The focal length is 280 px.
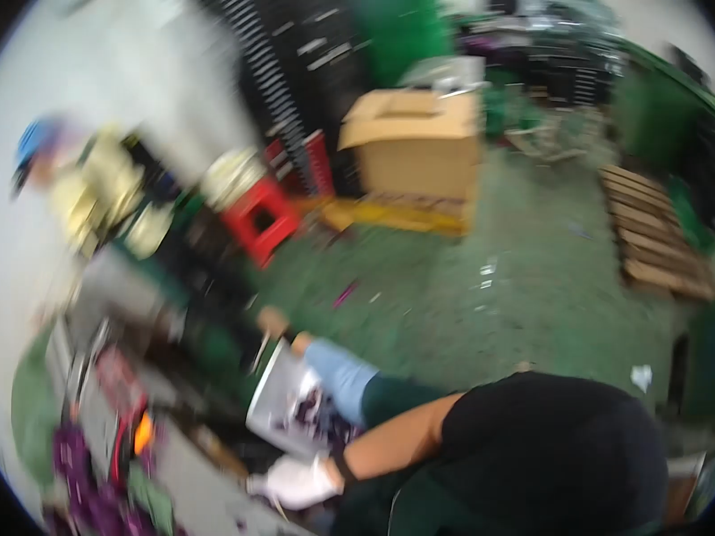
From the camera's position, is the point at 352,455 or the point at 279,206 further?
the point at 279,206

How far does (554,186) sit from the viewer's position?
4.721 ft

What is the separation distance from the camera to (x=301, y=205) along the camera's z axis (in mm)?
1642

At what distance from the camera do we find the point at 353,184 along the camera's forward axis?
150.7 cm

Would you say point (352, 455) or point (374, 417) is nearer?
point (352, 455)

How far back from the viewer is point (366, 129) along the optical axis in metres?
1.086

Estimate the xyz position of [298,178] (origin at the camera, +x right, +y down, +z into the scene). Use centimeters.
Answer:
(-34.5, -52.0, 151.3)

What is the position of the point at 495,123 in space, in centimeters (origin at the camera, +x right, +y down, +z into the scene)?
(101.6, -106.5, 164.0)

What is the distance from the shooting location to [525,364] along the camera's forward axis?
1059 millimetres

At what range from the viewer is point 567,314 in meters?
1.147

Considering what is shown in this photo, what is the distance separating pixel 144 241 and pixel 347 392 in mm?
845

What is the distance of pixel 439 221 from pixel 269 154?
39.54 inches

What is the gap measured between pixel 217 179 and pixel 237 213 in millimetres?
275

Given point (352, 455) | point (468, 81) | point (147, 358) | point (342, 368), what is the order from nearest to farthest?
point (352, 455) → point (342, 368) → point (468, 81) → point (147, 358)

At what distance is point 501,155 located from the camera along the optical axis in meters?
1.686

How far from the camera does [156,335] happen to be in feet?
4.928

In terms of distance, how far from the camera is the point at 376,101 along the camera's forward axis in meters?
1.140

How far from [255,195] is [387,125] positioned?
88.4 centimetres

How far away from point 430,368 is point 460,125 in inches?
42.68

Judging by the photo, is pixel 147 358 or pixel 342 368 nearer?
pixel 342 368

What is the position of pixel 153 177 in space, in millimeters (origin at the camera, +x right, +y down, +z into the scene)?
(-1066, -461, 1082)

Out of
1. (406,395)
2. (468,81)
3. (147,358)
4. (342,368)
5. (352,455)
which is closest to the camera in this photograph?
(352,455)

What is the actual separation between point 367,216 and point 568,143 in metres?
1.479
